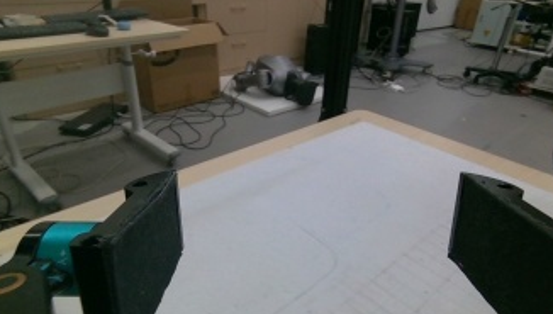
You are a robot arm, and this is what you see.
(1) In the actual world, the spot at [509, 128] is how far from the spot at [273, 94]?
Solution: roughly 1.59 m
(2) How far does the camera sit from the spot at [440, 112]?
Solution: I'd estimate 2.60 m.
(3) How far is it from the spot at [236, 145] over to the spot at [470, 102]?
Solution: Straight line: 1.90 m.
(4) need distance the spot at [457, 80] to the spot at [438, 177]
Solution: Somewhere around 3.21 m.
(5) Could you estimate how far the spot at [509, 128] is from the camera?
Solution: Maybe 2.39 m.
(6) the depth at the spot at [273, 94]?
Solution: Looks like 2.67 m.
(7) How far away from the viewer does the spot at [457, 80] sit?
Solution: It's 3.33 m away.
